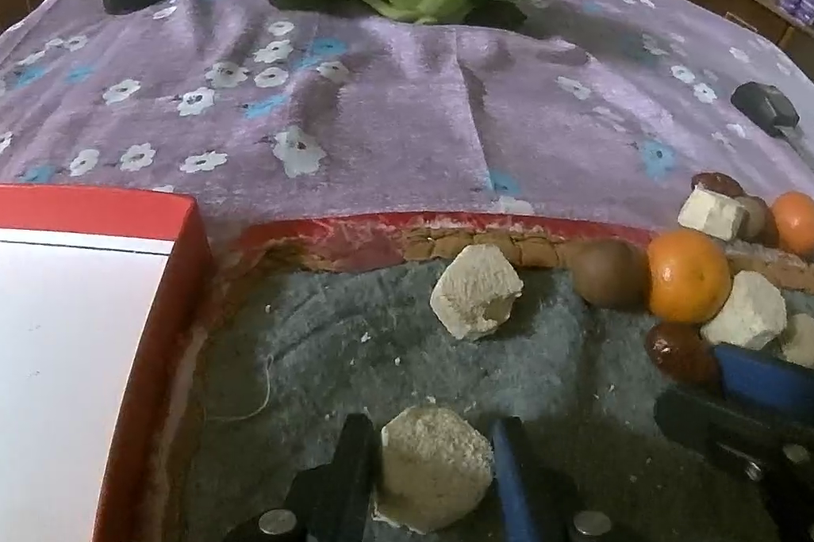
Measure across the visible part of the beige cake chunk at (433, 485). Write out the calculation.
Physical size: about 3.2 cm
Edge pixels: (429, 532), (441, 405)
Apparent size = sqrt((441 - 429)^2 + (532 - 405)^2) = 128 px
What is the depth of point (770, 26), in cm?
95.5
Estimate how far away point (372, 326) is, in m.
0.140
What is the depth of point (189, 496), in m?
0.108
